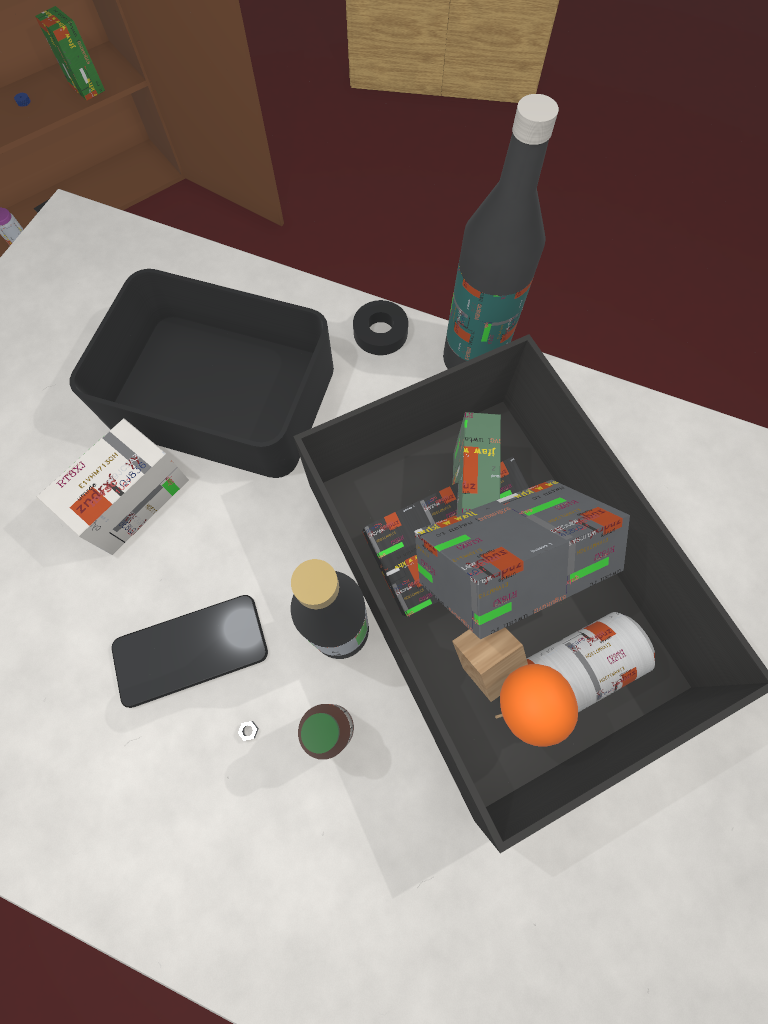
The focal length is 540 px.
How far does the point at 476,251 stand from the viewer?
495 mm

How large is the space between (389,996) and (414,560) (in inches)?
14.75

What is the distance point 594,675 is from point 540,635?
80 millimetres

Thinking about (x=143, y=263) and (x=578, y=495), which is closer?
(x=578, y=495)

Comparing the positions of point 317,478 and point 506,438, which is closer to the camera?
point 317,478

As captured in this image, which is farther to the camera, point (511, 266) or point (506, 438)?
point (506, 438)

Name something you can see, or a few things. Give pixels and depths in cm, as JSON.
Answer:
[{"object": "phone", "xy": [188, 650], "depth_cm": 55.0}, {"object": "bin", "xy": [208, 370], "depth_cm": 66.9}]

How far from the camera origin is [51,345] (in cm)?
68.5

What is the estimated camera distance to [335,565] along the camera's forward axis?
58.9 centimetres

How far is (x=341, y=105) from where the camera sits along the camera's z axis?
2033 millimetres

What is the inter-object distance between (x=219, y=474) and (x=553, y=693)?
0.424 metres

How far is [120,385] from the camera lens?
2.151 feet

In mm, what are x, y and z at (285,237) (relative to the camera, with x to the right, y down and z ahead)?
(-331, -921, 1814)

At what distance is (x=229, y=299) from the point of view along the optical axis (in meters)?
0.628

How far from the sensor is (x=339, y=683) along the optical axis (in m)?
0.548

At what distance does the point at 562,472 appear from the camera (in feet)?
1.957

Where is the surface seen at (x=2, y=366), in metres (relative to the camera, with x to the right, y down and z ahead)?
(-0.476, -0.182, 0.674)

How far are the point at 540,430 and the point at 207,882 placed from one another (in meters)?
0.553
